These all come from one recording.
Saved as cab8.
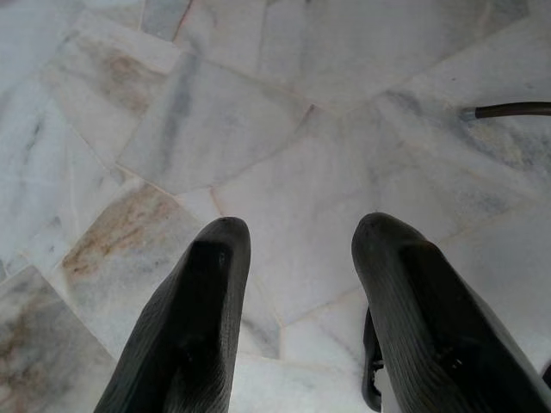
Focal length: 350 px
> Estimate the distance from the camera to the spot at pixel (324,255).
68.7 centimeters.
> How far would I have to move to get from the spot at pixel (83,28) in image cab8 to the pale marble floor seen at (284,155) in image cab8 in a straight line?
67.3 centimeters.
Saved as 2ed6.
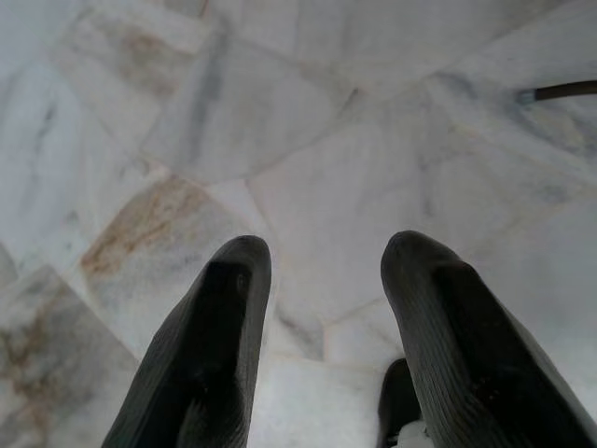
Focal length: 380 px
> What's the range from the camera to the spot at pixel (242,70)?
82.9 centimeters.
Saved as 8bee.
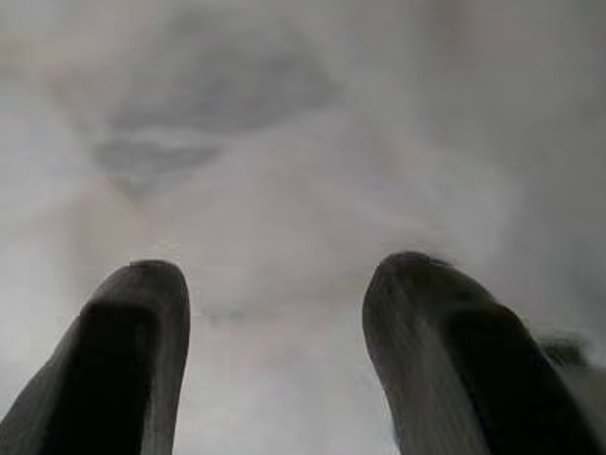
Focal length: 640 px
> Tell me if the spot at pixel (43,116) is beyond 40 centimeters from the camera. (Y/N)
Y.
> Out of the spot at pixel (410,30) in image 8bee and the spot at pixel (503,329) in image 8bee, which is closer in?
The spot at pixel (503,329) in image 8bee.
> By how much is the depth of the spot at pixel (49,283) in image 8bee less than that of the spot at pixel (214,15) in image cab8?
13.0 centimeters.
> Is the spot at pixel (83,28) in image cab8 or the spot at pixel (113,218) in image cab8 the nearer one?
The spot at pixel (113,218) in image cab8.
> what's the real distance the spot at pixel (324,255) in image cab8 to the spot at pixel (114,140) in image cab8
57.0 centimeters.
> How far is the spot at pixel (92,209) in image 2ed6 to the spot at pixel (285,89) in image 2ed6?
49.3 centimeters.
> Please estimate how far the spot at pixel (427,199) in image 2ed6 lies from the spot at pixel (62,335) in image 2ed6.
79.1 centimeters.
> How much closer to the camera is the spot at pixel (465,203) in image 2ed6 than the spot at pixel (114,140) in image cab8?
16.3 centimeters.
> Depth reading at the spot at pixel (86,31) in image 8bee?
75.6 centimeters.
